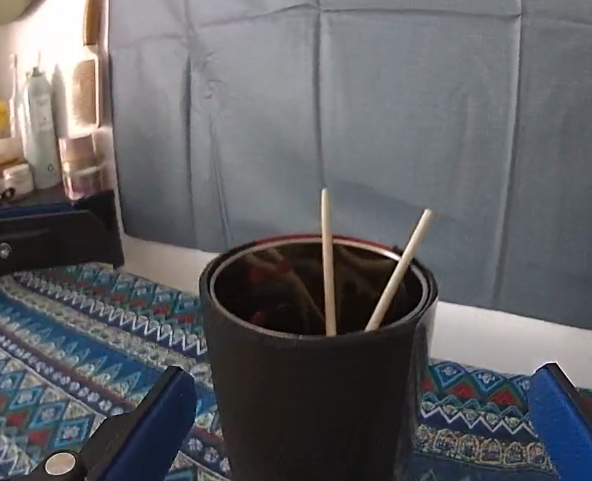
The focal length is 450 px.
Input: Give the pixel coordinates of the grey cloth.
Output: (504,56)
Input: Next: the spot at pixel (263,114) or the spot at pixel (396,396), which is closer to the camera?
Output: spot at pixel (396,396)
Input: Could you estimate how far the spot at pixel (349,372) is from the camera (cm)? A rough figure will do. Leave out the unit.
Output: 16
